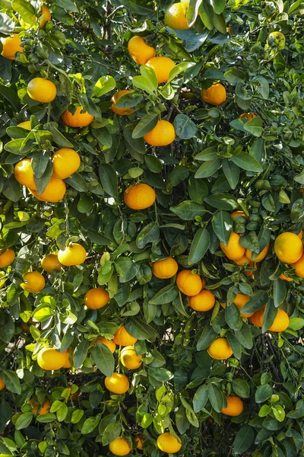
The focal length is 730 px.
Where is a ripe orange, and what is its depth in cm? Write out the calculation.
Pixel: (161, 134)
Edge pixels: (147, 142), (173, 128)
Apparent size = √((173 - 147)² + (142 - 128)²) = 30 px
Actual size ≈ 6.5 cm
Distance = focal length × actual size / apparent size = 730 × 6.5 / 30 = 158.2 cm
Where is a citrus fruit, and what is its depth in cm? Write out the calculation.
Pixel: (51, 191)
Edge pixels: (34, 196), (65, 186)
Apparent size = √((65 - 34)² + (196 - 186)²) = 33 px
Actual size ≈ 6.7 cm
Distance = focal length × actual size / apparent size = 730 × 6.7 / 33 = 148.2 cm
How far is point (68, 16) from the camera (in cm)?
160.4
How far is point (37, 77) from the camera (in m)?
1.46
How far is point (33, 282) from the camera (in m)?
1.79
